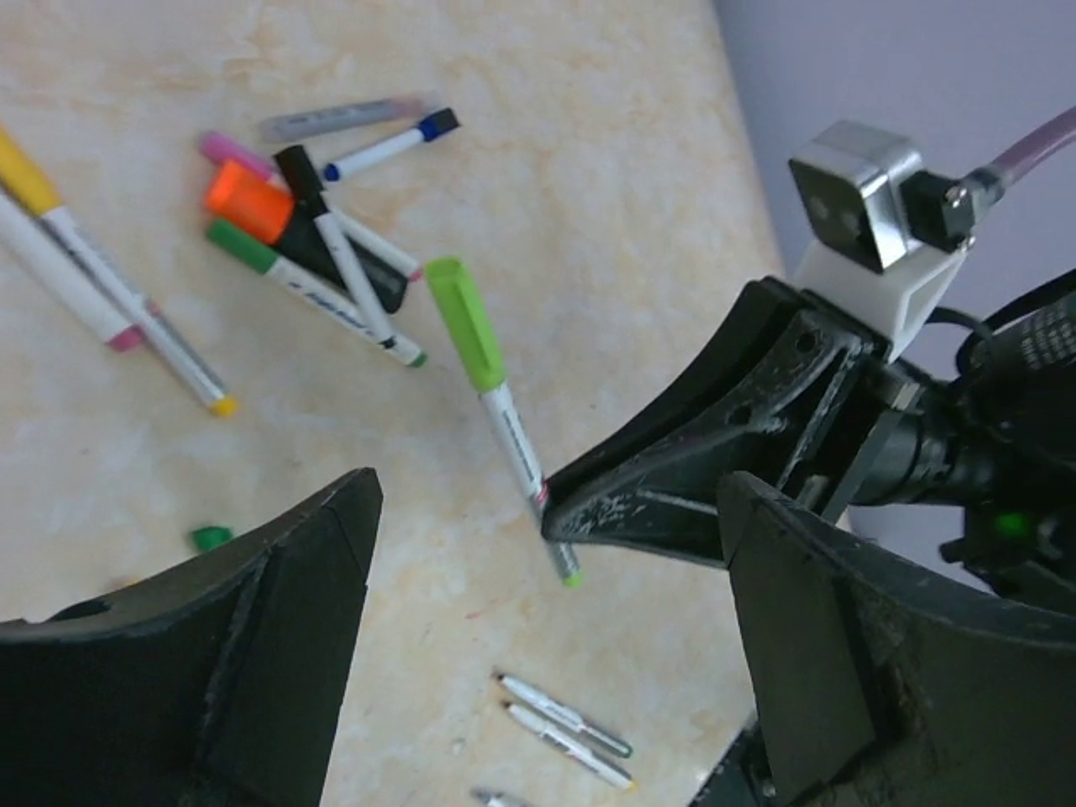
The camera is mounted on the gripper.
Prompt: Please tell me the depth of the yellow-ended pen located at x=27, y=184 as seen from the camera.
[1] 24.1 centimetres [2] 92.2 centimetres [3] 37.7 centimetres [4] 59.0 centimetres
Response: [1] 24.1 centimetres

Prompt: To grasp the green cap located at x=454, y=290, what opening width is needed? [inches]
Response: 0.5 inches.

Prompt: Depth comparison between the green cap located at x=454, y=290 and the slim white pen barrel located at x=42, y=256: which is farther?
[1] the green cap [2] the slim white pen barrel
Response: [2] the slim white pen barrel

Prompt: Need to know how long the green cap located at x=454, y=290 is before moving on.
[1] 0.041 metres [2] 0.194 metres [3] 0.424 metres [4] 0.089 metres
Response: [1] 0.041 metres

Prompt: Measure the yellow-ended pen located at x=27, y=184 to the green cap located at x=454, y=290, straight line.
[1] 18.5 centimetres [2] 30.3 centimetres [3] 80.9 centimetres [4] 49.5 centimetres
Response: [1] 18.5 centimetres

